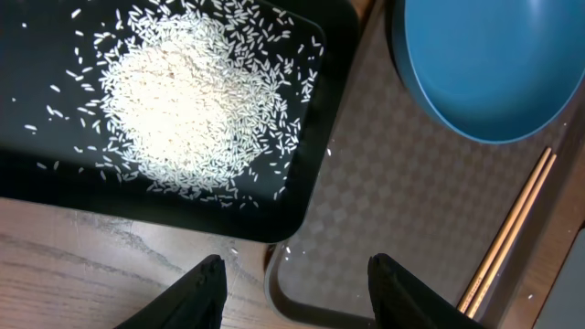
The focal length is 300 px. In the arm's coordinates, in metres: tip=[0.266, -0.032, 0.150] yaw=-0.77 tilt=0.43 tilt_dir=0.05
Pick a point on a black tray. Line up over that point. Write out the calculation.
Black tray: at (35, 56)
Where the gripper would land: (236, 178)
Gap right in the picture ≈ -0.131 m
Gap up in the picture ≈ 0.088 m
Picture right, in the arm's axes = (cos(yaw), sin(yaw)) = (cos(-0.77), sin(-0.77)) = (0.718, -0.696)
Picture up, in the arm's axes = (-sin(yaw), cos(yaw)) = (0.696, 0.718)
Move = gap right × picture right + gap up × picture up = -0.131 × (0.718, -0.696) + 0.088 × (0.696, 0.718) = (-0.033, 0.154) m
Target = tip + move = (0.266, -0.032) + (-0.033, 0.154) = (0.233, 0.122) m
Length of the move = √((-0.033)² + 0.154²) = 0.157 m
Lined up before the move (within 0.02 m)? 0.157 ≥ 0.02, so no
